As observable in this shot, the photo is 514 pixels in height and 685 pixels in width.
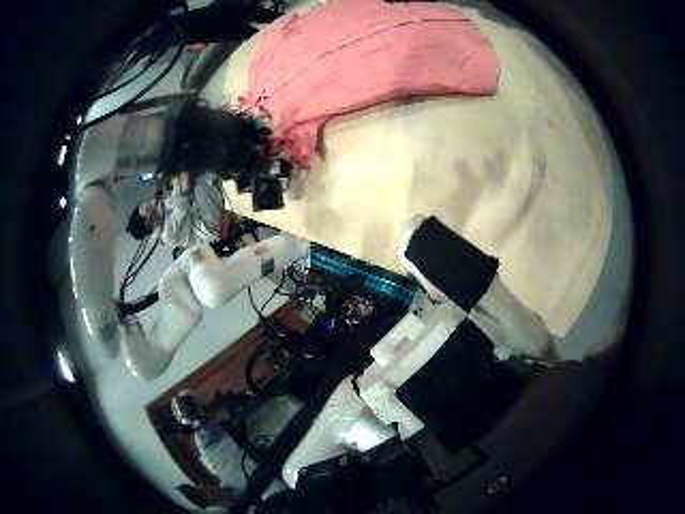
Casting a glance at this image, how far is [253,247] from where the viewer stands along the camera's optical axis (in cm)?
40.0

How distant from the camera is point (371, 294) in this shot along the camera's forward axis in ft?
1.45

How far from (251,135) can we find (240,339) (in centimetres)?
171.1

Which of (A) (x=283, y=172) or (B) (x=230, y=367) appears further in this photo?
(B) (x=230, y=367)

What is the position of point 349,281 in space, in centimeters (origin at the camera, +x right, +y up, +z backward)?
(3.9, -8.5, -46.7)

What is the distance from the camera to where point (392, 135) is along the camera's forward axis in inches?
8.81

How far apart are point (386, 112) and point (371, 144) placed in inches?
2.52

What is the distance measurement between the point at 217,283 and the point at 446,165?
480 millimetres

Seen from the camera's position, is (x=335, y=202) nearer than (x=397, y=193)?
No

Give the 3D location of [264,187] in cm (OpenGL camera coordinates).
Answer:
(-13.7, 12.4, -27.9)

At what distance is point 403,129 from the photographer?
21.0 centimetres

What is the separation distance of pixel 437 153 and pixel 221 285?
0.48 m

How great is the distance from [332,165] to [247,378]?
782mm

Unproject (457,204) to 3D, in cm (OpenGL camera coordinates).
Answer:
(19.1, 7.6, -21.3)

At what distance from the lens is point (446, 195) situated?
21.7 centimetres

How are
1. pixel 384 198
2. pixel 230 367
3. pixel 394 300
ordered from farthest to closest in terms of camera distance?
pixel 230 367 → pixel 394 300 → pixel 384 198

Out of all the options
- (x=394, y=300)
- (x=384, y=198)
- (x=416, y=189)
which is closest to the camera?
(x=416, y=189)

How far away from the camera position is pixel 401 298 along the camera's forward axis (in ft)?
1.27

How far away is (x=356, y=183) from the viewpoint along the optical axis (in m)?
0.29

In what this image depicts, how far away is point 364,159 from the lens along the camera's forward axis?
0.27 meters

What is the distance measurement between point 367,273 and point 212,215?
148.3 centimetres

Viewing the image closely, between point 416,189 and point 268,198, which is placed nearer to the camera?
point 416,189

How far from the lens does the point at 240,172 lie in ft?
0.65
